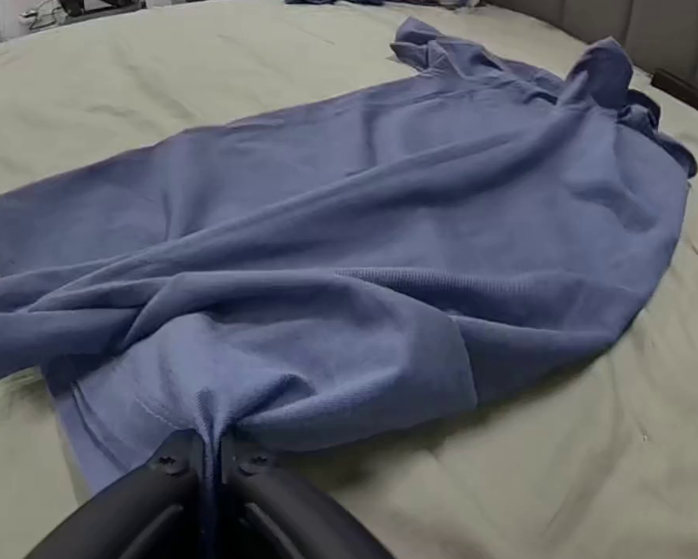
depth of point (161, 229)
Report lengths in m.
0.229

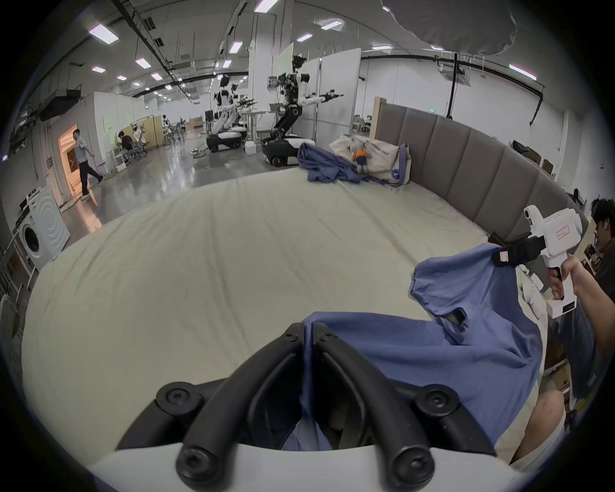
depth of point (153, 173)
Report lengths in m.
2.464

